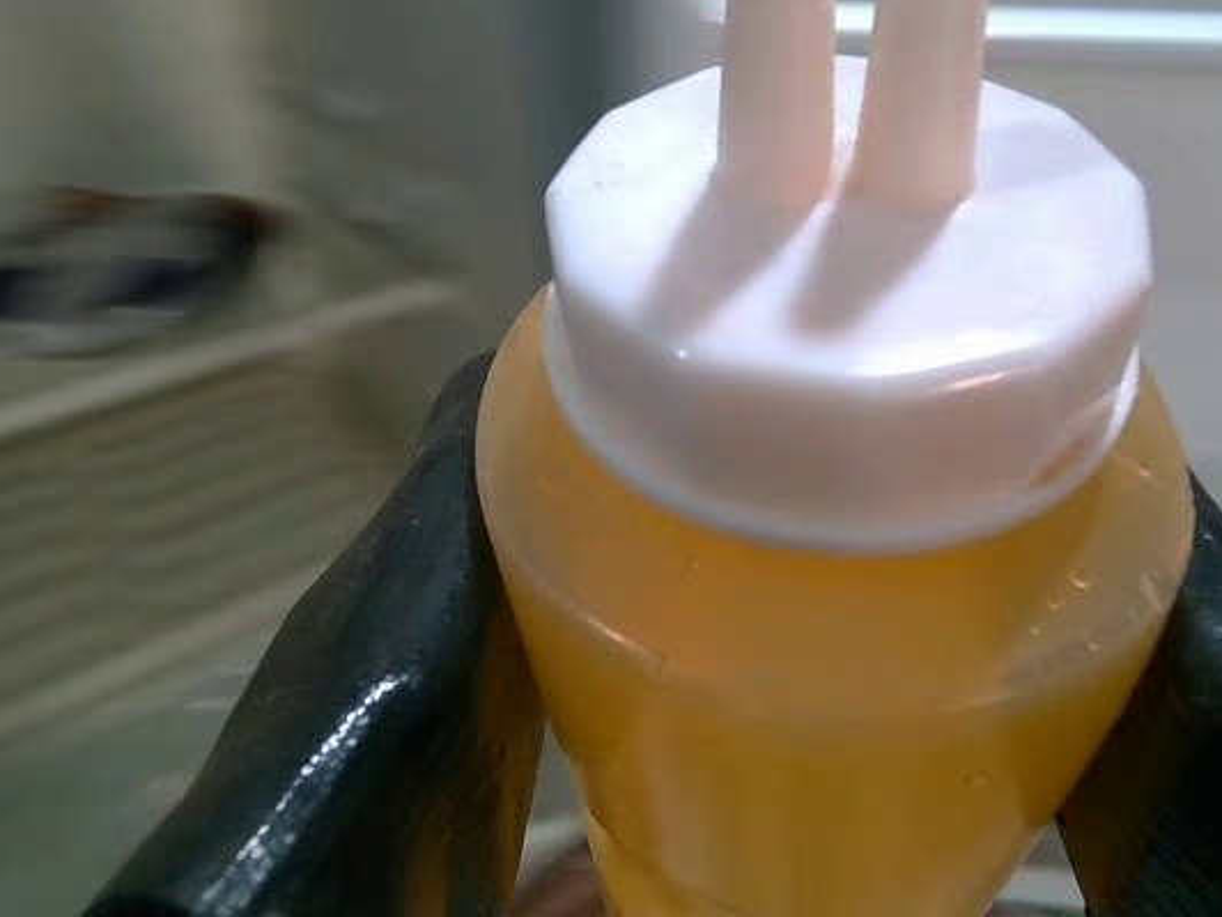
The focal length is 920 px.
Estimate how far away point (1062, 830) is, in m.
0.070
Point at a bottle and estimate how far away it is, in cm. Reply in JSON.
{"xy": [823, 711], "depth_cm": 5.5}
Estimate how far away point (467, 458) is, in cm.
6.6
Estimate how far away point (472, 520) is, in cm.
6.2
